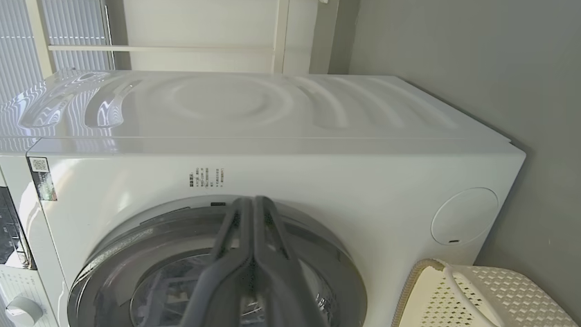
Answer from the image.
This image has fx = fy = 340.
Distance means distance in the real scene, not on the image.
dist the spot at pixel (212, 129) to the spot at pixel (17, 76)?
Approximately 45.5in.
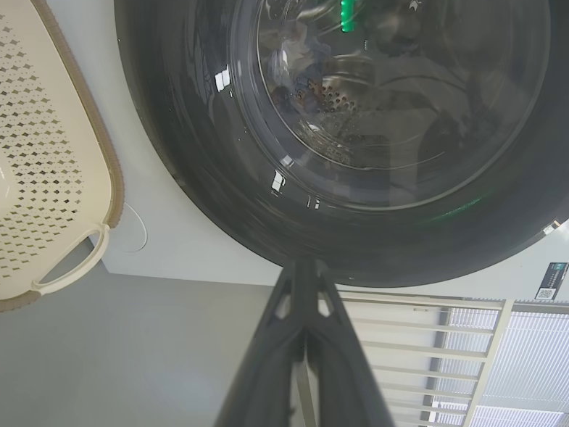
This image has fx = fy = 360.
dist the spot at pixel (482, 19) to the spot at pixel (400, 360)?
Approximately 64.3in.
